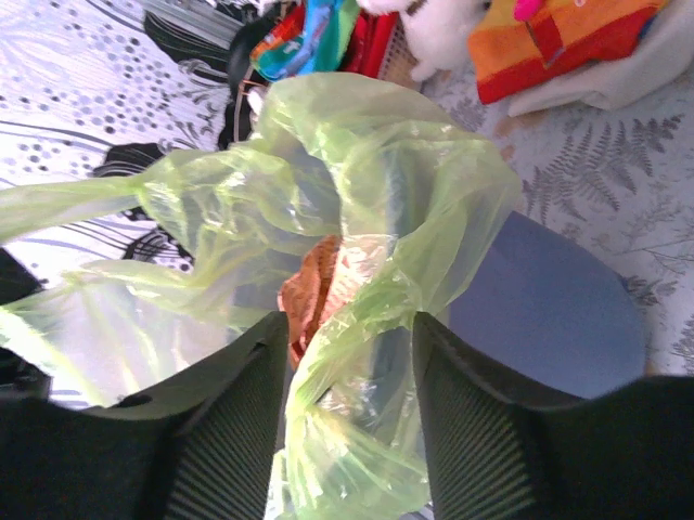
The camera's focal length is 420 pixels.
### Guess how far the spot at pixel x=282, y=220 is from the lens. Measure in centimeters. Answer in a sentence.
The distance between the lens and the spot at pixel x=282, y=220 is 28.4 cm.

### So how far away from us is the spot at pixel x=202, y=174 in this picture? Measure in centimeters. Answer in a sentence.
Seen from the camera, the spot at pixel x=202, y=174 lies at a depth of 25.5 cm.

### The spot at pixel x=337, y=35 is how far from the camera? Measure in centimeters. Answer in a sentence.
The z-distance from the camera to the spot at pixel x=337, y=35 is 66.0 cm.

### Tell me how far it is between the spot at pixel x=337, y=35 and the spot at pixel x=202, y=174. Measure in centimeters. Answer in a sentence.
The segment joining the spot at pixel x=337, y=35 and the spot at pixel x=202, y=174 has a length of 51.4 cm.

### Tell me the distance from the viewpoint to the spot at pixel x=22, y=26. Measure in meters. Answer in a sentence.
The spot at pixel x=22, y=26 sits 0.706 m from the camera.

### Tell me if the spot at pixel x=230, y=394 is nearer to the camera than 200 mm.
Yes.

